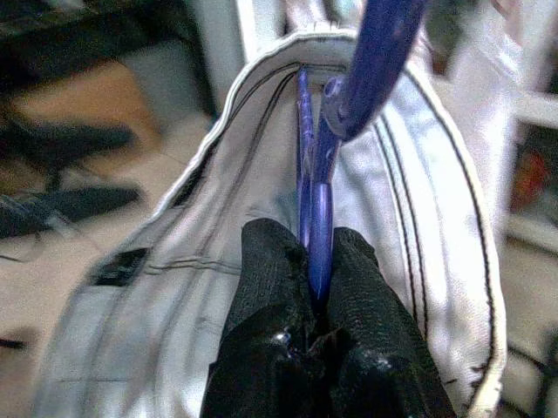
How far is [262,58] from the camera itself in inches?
5.06

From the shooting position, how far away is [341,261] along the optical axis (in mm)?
75

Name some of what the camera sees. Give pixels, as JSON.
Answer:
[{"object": "blue hanger", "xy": [336, 104]}]

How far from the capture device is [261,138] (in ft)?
0.481

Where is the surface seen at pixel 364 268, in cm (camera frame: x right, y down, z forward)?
(1.8, 1.3, 7.3)

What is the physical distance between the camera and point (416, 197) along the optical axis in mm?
119

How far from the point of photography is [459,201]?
11.1cm

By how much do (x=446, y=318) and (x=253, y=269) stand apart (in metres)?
0.061

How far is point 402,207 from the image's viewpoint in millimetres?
123

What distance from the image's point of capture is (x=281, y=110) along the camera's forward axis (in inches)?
5.60

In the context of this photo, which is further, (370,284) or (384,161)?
(384,161)

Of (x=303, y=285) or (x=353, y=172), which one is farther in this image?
(x=353, y=172)

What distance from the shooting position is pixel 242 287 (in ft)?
0.221

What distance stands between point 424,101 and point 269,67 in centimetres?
5.6

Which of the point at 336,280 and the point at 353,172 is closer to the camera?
the point at 336,280

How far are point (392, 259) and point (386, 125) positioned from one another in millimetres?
48

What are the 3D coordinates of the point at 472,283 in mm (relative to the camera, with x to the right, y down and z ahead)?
(55, 22, 100)

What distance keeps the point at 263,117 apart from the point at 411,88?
57 mm
